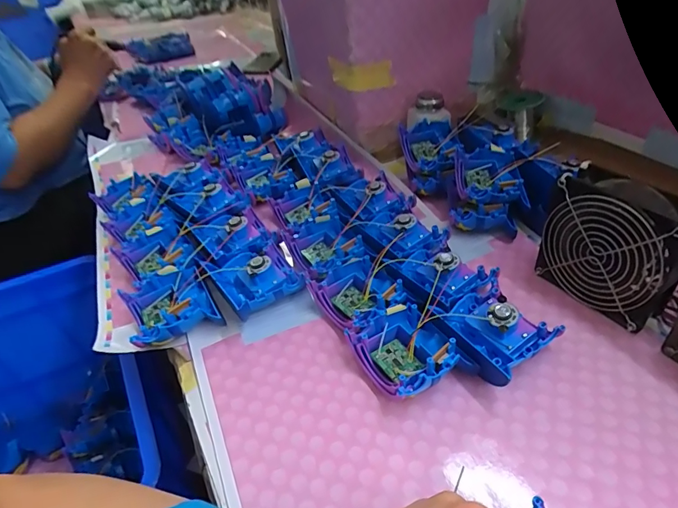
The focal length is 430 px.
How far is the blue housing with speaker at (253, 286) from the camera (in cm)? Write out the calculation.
Edges: (221, 293), (286, 260)
Physical span: about 7.7 cm
Apparent span = sqrt((286 - 221)^2 + (293 - 260)^2) = 73 px
Depth = focal length * physical span / apparent span = 430 * 7.7 / 73 = 45.4 cm
